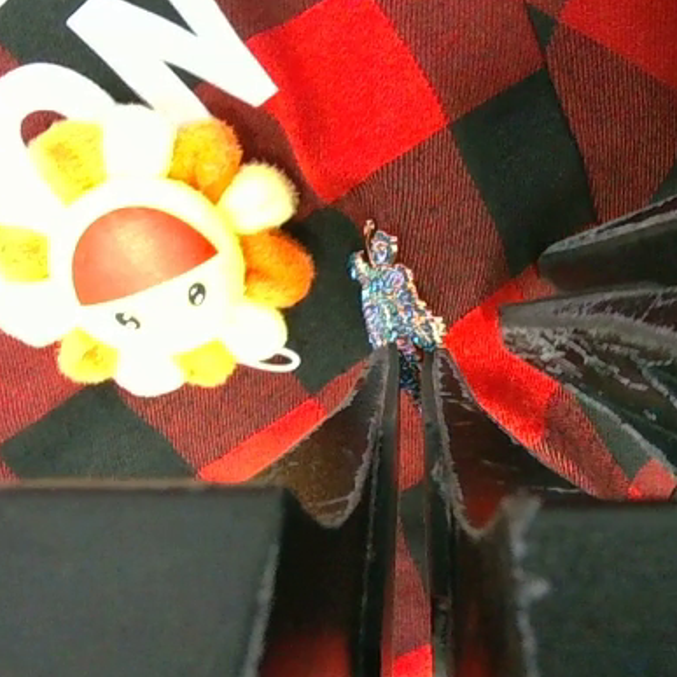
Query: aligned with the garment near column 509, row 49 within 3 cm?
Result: No
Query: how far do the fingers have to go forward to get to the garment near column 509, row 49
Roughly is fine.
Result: Around 5 cm
